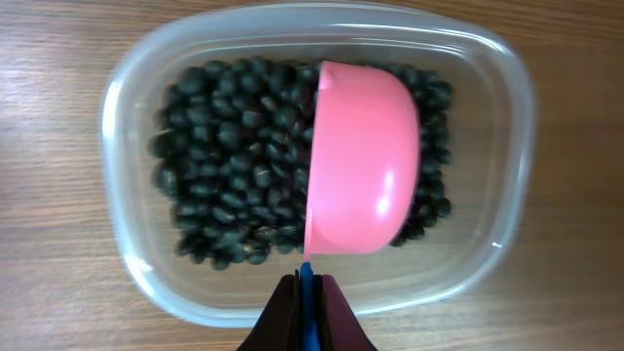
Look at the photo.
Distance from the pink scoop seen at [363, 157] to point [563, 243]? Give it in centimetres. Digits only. 24.1
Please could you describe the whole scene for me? A clear plastic container with rounded corners sits on a brown wooden-looking surface. Inside it are many small, dark, bean-like pieces with a smooth pink object lying on top. The tip of a dark and blue tool, likely the gripper, reaches in from the bottom edge.
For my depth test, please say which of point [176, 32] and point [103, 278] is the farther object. point [103, 278]
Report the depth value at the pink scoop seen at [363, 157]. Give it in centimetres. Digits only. 9.6
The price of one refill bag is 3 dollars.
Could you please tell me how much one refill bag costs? One refill bag costs 3 dollars.
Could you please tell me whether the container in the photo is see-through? Yes, the container is see-through.
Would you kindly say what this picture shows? The picture shows a pink scoop-like object resting on dark, bean-like pieces in a clear container, seen from above.
